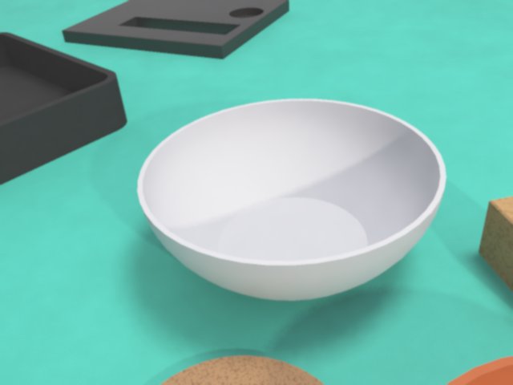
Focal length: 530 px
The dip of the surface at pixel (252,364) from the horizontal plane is 0°.
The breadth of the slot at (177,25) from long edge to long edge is 33 mm.
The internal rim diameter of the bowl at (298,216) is 136 mm.
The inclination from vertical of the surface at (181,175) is 27°.
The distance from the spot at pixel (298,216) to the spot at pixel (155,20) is 392 mm.
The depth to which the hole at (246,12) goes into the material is 8 mm.
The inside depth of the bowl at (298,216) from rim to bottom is 47 mm.
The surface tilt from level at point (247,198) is 41°.
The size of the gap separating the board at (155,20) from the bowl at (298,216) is 216 mm.
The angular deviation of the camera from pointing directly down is 56°.
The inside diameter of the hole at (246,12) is 39 mm.
